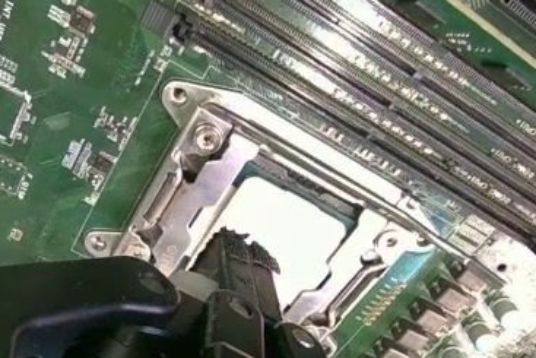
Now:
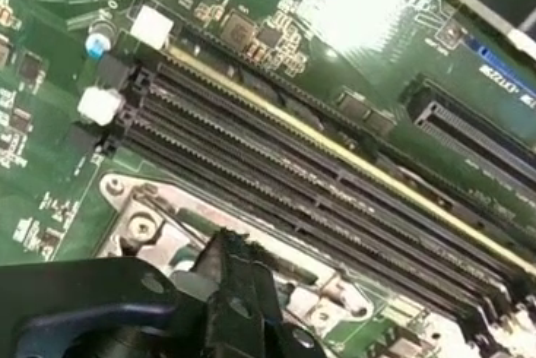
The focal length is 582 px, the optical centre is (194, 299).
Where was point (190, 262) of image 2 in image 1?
[256, 179]
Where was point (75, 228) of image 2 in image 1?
[130, 150]
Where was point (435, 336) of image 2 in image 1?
[501, 268]
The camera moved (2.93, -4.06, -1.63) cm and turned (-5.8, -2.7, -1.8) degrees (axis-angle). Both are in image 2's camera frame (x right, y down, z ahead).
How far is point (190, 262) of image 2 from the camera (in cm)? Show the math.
Match in image 1: (256, 179)
Lens distortion: small
Without the rotation = (256, 179) rotated by (5.8, 2.7, 1.8) degrees = (291, 118)
Disparity in y = 118 − 262 = -144 px
Pixels from centre = 118 − 299 = -181 px
Depth = (focal length × move down − pixels from centre × move ahead) ÷ disparity = (582 × (-4.06) − (-181) × (-1.63)) ÷ (-144) = (-2362.92 − 295.03) ÷ (-144) = -2657.95 ÷ (-144) = 18.5 cm
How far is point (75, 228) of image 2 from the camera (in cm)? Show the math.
Match in image 1: (130, 150)
Lens distortion: small
Without the rotation = (130, 150) rotated by (5.8, 2.7, 1.8) degrees = (162, 84)
Disparity in y = 84 − 228 = -144 px
Pixels from centre = 84 − 299 = -215 px
Depth = (focal length × move down − pixels from centre × move ahead) ÷ disparity = (582 × (-4.06) − (-215) × (-1.63)) ÷ (-144) = (-2362.92 − 350.45) ÷ (-144) = -2713.37 ÷ (-144) = 18.8 cm
